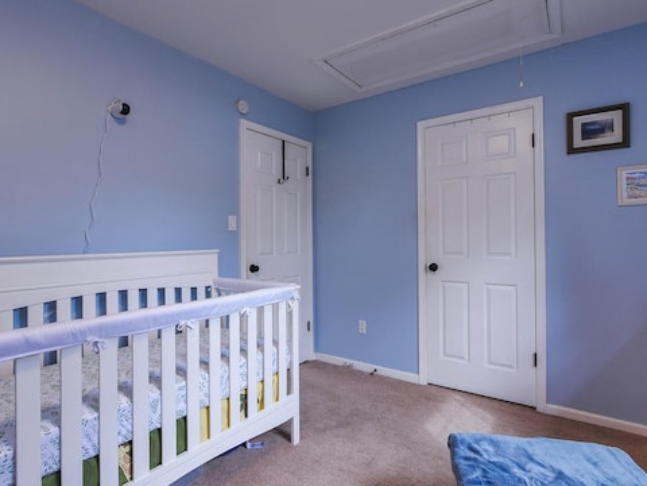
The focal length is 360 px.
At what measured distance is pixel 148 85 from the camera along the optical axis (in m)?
2.17

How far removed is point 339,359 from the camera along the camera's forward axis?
10.5 ft

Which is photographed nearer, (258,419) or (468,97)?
(258,419)

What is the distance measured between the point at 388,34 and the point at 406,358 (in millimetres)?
2285

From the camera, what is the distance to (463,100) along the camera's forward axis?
2.55 m

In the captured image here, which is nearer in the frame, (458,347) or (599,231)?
(599,231)

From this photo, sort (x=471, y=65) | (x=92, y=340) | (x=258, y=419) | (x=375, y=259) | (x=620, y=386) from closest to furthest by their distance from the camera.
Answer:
(x=92, y=340) < (x=258, y=419) < (x=620, y=386) < (x=471, y=65) < (x=375, y=259)

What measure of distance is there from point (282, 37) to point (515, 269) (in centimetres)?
210

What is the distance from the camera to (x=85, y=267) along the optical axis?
1813mm

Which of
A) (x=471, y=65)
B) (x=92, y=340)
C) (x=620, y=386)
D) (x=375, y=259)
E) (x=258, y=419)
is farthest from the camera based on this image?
(x=375, y=259)

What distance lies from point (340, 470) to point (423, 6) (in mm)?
2375

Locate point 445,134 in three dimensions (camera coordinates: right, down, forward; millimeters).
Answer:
(909, -807, 2630)

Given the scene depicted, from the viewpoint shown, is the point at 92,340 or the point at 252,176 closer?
the point at 92,340

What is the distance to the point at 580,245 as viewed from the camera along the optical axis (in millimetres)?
2140

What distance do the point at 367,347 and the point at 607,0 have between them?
269 cm

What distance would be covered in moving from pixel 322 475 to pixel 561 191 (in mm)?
2121

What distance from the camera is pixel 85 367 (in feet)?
5.20

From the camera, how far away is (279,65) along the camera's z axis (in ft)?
8.21

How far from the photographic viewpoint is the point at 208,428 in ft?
5.01

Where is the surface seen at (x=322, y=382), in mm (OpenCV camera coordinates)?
(-3, 1086, 2780)

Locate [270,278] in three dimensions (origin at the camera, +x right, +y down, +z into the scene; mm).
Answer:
(-435, 294, 2949)

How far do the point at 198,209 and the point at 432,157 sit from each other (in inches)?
68.5

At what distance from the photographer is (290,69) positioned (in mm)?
2554
